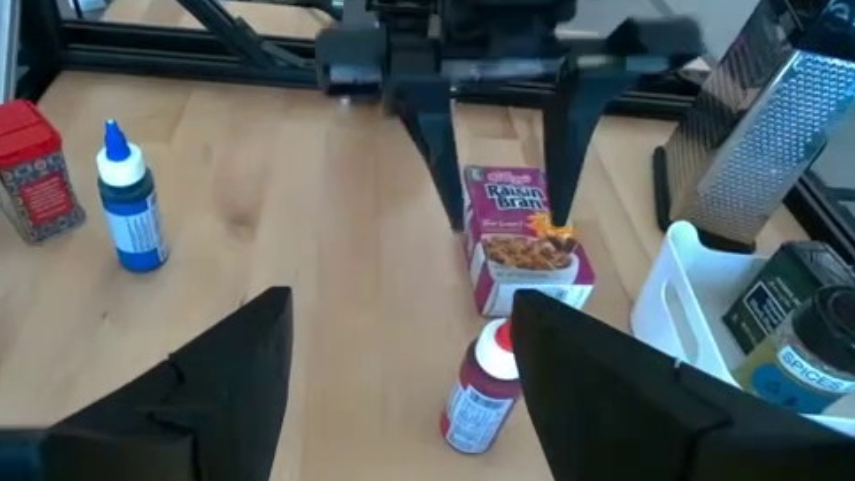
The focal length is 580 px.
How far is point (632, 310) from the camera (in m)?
0.41
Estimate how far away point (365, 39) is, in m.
0.26
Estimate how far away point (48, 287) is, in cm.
40.0
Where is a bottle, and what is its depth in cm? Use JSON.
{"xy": [128, 191], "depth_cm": 36.1}
